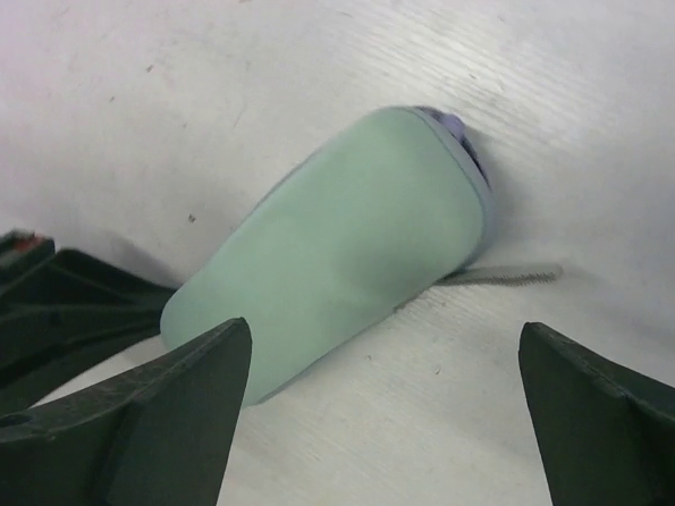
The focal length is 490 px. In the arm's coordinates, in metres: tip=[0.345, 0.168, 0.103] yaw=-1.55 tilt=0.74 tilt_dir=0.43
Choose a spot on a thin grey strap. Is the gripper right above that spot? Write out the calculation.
Thin grey strap: at (499, 273)
Going straight down, the gripper lands at: (456, 270)
Gap right in the image ~ 0.021 m
Gap up in the image ~ 0.000 m
Image right, in the arm's axes = (cos(yaw), sin(yaw)) = (cos(-1.55), sin(-1.55)) = (0.021, -1.000)
Image up, in the arm's axes = (-sin(yaw), cos(yaw)) = (1.000, 0.021)
Move = gap right * image right + gap up * image up = 0.021 * (0.021, -1.000) + 0.000 * (1.000, 0.021) = (0.000, -0.021) m
Goal = tip + move = (0.345, 0.168) + (0.000, -0.021) = (0.345, 0.147) m
Distance to move = sqrt(0.000**2 + (-0.021)**2) = 0.021 m
Lined up (within 0.02 m)? 0.021 >= 0.02, so no
